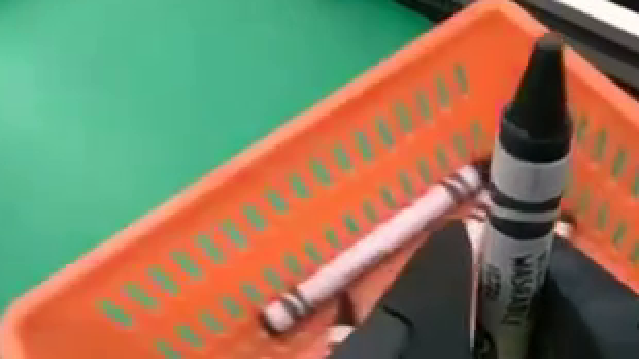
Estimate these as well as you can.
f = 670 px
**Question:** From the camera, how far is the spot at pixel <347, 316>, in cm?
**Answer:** Looks like 20.4 centimeters.

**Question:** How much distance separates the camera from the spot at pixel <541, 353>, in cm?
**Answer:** It's about 8.9 centimeters away.

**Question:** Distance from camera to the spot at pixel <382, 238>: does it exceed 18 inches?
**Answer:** No

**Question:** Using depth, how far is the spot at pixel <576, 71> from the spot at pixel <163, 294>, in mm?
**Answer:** I'd say 122 millimeters.

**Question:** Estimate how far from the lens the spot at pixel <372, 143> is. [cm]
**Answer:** The depth is 18.7 centimeters.

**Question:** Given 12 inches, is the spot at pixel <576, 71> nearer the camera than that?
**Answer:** Yes

